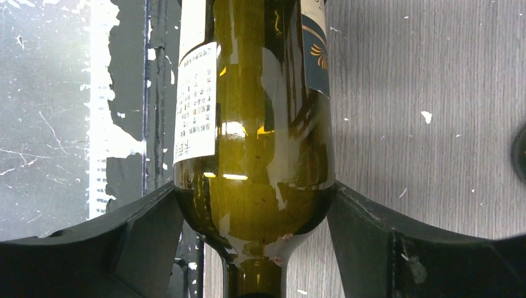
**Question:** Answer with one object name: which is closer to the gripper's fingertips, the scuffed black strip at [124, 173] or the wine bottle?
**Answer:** the wine bottle

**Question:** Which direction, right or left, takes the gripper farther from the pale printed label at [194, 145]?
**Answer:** right

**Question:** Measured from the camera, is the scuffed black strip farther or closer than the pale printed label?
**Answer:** farther

